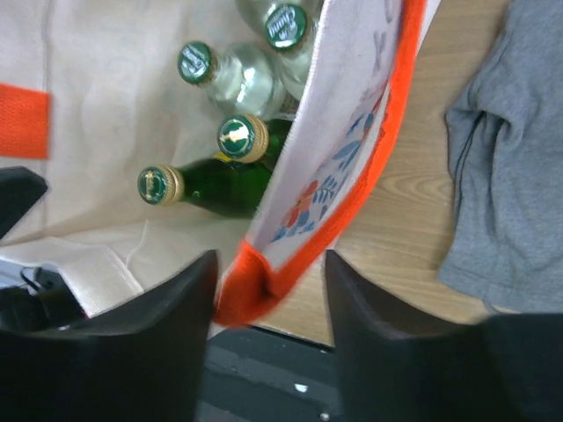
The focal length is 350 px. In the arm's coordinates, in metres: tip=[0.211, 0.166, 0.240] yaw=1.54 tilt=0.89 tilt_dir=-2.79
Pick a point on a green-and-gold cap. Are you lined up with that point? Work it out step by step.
Green-and-gold cap: at (243, 136)
Where the gripper would land if lowered straight down: (269, 258)
Error right in the image ≈ -0.037 m
Error up in the image ≈ 0.061 m
Image right, in the arm's axes = (cos(yaw), sin(yaw)) = (cos(1.54), sin(1.54)) = (0.031, 1.000)
Image up, in the arm's axes = (-sin(yaw), cos(yaw)) = (-1.000, 0.031)
Move = error right × image right + error up × image up = -0.037 × (0.031, 1.000) + 0.061 × (-1.000, 0.031) = (-0.062, -0.035) m
Goal = tip + move = (0.211, 0.166) + (-0.062, -0.035) = (0.149, 0.131) m
Length of the move = √((-0.062)² + (-0.035)²) = 0.071 m
Lined up (within 0.02 m)? 0.071 ≥ 0.02, so no
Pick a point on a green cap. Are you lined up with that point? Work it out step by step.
Green cap: at (286, 24)
Where the gripper would land if lowered straight down: (269, 258)
Error right in the image ≈ -0.016 m (measured parallel to the ground, though from here the point appears right of the landing spot)
Error up in the image ≈ 0.126 m
Image right, in the arm's axes = (cos(yaw), sin(yaw)) = (cos(1.54), sin(1.54)) = (0.031, 1.000)
Image up, in the arm's axes = (-sin(yaw), cos(yaw)) = (-1.000, 0.031)
Move = error right × image right + error up × image up = -0.016 × (0.031, 1.000) + 0.126 × (-1.000, 0.031) = (-0.126, -0.012) m
Goal = tip + move = (0.211, 0.166) + (-0.126, -0.012) = (0.085, 0.154) m
Length of the move = √((-0.126)² + (-0.012)²) = 0.127 m
Lined up (within 0.02 m)? 0.127 ≥ 0.02, so no
